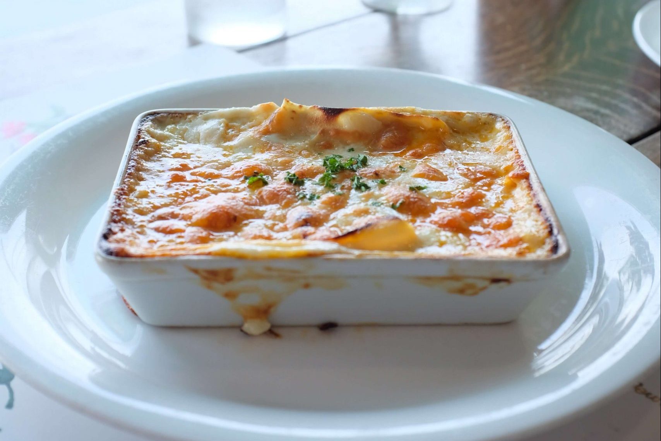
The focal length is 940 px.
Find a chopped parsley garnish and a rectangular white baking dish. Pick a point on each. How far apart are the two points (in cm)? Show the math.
Chopped parsley garnish: at (344, 164), depth ≈ 37.5 cm
Rectangular white baking dish: at (330, 281), depth ≈ 32.6 cm
Offset in the image plane ≈ 4.4 cm
Depth offset = 37.5 - 32.6 = 4.9 cm
Distance = √(offset in the image plane² + depth offset²) = √(4.4² + 4.9²) = 6.6 cm
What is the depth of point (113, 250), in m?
0.320
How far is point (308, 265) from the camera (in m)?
0.318
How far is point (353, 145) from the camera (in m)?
0.391
